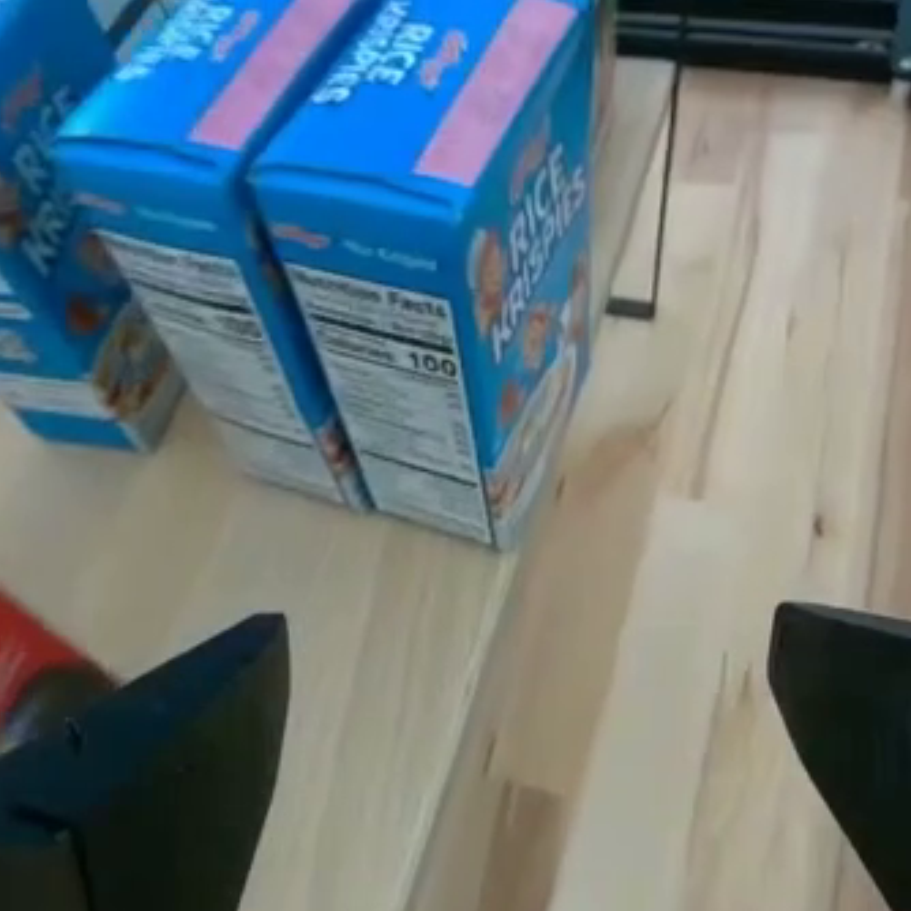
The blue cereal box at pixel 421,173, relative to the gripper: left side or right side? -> left
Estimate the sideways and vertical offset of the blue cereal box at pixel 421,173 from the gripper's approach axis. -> left: 1.5 centimetres, then up: 5.6 centimetres
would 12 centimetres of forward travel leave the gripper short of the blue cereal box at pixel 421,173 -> no
